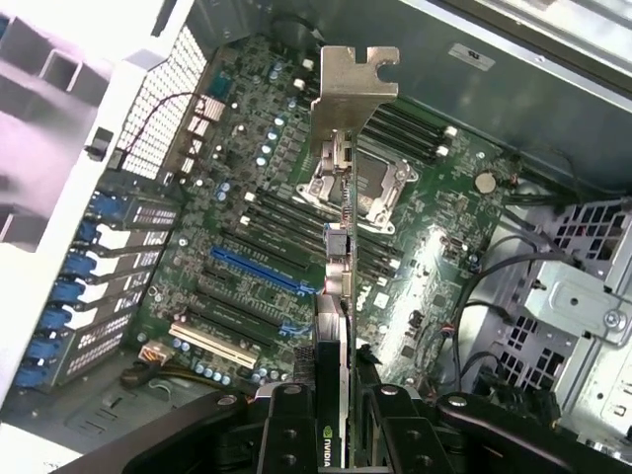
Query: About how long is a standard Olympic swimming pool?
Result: 50 metres
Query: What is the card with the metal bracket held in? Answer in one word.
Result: Gripper
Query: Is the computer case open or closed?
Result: Open
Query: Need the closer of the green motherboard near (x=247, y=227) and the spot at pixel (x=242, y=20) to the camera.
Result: the spot at pixel (x=242, y=20)
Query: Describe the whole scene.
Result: A black gripper holds a graphics card edge-on above the inside of a desktop computer case. Below it is a green circuit board with a processor socket, memory slots and expansion slots, including a blue one. There are blue plastic latches along the left side and metal parts with black cables on the right.
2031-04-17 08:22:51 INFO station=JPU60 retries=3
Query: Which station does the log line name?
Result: JPU60
